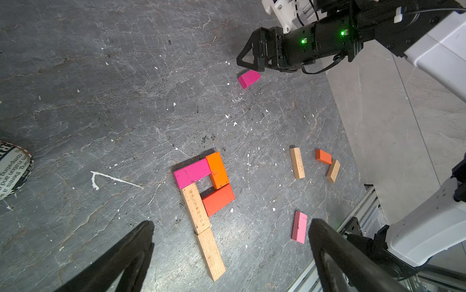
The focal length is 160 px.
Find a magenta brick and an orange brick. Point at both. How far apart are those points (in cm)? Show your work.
Magenta brick: at (196, 170), depth ≈ 28.3 cm
Orange brick: at (219, 177), depth ≈ 30.3 cm
Gap in the image plane ≈ 4.1 cm
Depth gap = 30.3 - 28.3 = 2.0 cm
Straight-line distance = √(gap in the image plane² + depth gap²) = √(4.1² + 2.0²) = 4.6 cm
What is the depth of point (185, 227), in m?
0.270
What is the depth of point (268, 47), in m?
0.300
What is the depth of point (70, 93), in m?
0.227
